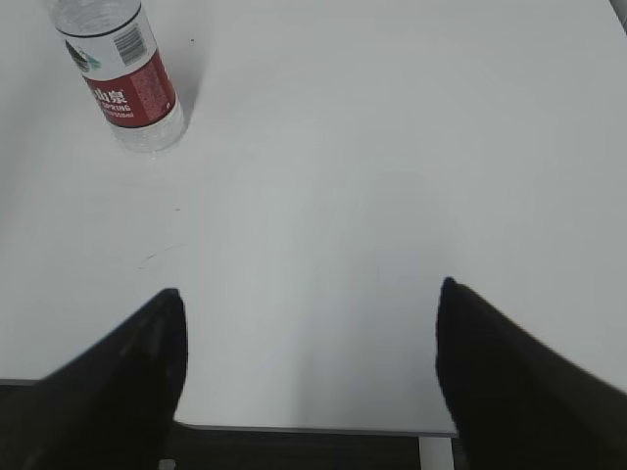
**Question:** Distance of the spot at pixel 16,105 from the lens?
A) 45 centimeters B) 70 centimeters
**Answer:** A

**Question:** Between the spot at pixel 571,291 and the spot at pixel 67,382, which is at greater depth?
A) the spot at pixel 67,382 B) the spot at pixel 571,291
**Answer:** B

**Question:** Range to the spot at pixel 25,302?
A) 22 centimeters B) 54 centimeters C) 85 centimeters D) 35 centimeters
**Answer:** D

**Question:** Let me know the depth of the spot at pixel 281,325.
A) 33 centimeters B) 7 centimeters C) 71 centimeters D) 15 centimeters
**Answer:** A

